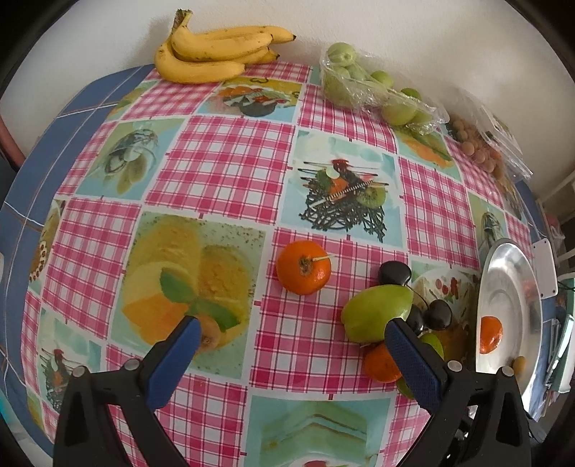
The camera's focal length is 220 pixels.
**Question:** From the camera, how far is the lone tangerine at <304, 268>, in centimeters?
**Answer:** 13.4 centimeters

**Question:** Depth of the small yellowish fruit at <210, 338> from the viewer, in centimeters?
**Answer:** 12.3 centimeters

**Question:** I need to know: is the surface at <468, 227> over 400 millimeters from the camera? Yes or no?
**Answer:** no

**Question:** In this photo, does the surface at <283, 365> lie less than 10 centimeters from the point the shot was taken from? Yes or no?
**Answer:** no

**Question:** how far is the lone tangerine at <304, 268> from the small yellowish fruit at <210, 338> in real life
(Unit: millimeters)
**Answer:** 73 millimeters

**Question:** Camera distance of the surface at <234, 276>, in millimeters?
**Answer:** 157 millimeters

